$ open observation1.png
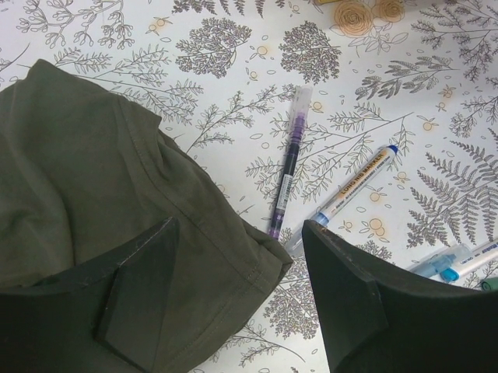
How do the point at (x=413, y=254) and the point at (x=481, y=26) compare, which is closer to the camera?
That would be the point at (x=413, y=254).
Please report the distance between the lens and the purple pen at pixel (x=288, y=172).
Roughly 0.257 m from the viewpoint.
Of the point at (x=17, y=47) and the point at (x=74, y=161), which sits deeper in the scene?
The farther one is the point at (x=17, y=47).
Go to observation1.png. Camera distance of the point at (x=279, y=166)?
Around 0.266 m.
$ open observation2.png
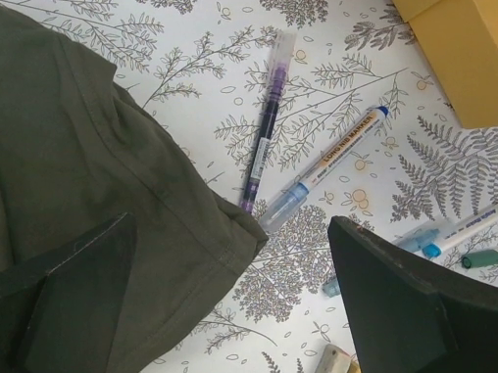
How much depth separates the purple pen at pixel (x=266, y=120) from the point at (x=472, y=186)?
The point at (x=472, y=186) is farther by 0.054 m.
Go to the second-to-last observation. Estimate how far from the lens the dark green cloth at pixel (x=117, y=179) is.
Looks like 0.223 m.
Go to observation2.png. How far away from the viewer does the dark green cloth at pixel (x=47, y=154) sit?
Somewhere near 0.223 m.
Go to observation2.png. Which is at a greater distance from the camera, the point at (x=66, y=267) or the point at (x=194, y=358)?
It would be the point at (x=194, y=358).
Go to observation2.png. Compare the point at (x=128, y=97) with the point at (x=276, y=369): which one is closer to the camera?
I'd say the point at (x=128, y=97).
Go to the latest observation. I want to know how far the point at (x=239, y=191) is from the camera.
Its depth is about 0.280 m.
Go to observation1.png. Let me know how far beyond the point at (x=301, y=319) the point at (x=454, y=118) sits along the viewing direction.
By about 0.039 m.
